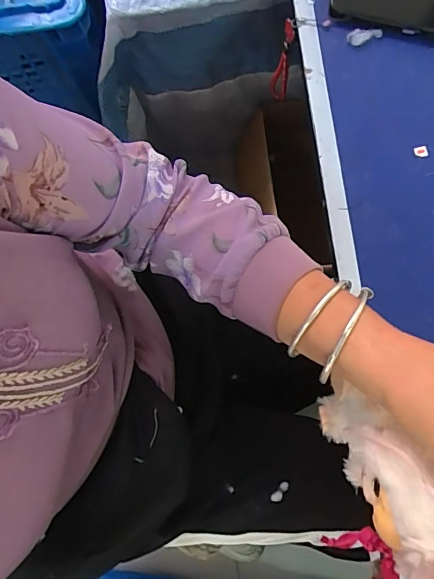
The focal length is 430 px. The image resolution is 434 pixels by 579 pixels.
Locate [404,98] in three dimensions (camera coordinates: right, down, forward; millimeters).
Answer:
(187, -192, 406)

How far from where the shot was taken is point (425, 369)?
0.229m

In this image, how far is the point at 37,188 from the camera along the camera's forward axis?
262 mm

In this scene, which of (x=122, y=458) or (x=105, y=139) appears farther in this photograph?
(x=122, y=458)

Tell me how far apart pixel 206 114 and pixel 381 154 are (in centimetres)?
36.3

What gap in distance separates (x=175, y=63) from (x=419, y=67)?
29.8cm

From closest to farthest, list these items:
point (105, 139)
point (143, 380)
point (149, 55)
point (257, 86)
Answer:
point (105, 139) → point (143, 380) → point (149, 55) → point (257, 86)

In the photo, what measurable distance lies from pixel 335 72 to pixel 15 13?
0.346 m

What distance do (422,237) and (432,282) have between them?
43 mm

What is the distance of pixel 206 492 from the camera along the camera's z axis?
49.1 centimetres

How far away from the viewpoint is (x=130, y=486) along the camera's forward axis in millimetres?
392

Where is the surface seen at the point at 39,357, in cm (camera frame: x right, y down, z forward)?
(-11.1, 4.1, 28.6)

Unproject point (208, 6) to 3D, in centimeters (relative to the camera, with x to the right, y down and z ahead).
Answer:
(-1.0, -31.5, 45.6)

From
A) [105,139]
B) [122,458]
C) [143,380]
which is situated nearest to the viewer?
[105,139]

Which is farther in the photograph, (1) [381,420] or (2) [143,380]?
(2) [143,380]

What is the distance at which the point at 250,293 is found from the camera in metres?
0.313

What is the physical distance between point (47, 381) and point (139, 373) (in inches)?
6.08

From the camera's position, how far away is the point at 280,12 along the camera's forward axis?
1.555 ft

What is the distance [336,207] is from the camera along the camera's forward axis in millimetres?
405

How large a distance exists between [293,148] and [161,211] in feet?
1.826

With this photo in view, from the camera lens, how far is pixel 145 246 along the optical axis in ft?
1.137

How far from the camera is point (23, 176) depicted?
0.830ft

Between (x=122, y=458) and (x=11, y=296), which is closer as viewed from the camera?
(x=11, y=296)
